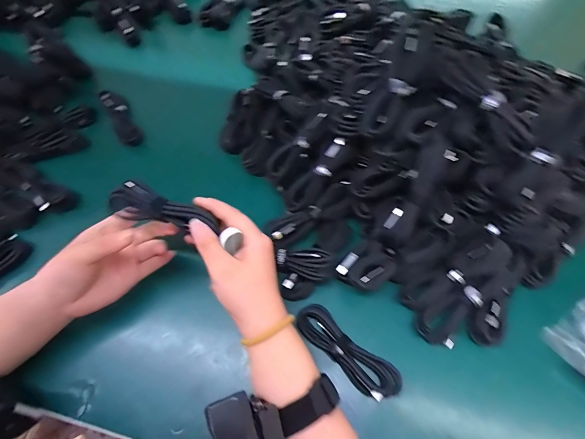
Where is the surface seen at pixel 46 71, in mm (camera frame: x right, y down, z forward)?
(-372, -224, 453)

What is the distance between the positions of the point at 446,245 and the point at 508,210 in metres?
0.069

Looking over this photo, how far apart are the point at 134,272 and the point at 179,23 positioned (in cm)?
50.3

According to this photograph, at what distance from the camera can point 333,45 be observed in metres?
0.459

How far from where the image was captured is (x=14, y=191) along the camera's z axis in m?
0.391

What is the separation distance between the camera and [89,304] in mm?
286

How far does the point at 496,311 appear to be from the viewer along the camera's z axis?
30.1cm

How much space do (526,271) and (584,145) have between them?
17.1 centimetres

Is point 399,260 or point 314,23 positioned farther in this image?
point 314,23

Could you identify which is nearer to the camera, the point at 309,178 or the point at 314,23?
the point at 309,178

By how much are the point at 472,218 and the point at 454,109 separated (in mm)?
120

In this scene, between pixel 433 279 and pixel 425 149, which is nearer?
pixel 425 149

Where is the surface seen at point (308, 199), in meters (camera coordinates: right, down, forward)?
(0.019, -0.023, 0.348)

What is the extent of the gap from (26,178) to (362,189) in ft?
1.438

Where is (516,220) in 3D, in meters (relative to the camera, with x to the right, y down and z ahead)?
(0.226, 0.001, 0.302)

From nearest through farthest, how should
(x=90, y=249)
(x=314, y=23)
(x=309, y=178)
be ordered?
1. (x=90, y=249)
2. (x=309, y=178)
3. (x=314, y=23)

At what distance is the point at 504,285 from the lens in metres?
0.309

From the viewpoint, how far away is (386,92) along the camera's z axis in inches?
11.52

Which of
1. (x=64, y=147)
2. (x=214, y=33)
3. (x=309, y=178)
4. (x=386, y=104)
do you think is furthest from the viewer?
(x=214, y=33)

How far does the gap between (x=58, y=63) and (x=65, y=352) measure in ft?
1.389

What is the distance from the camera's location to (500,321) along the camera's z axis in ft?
0.973

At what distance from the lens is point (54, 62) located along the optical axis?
1.485ft

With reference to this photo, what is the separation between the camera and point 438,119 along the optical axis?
0.287m
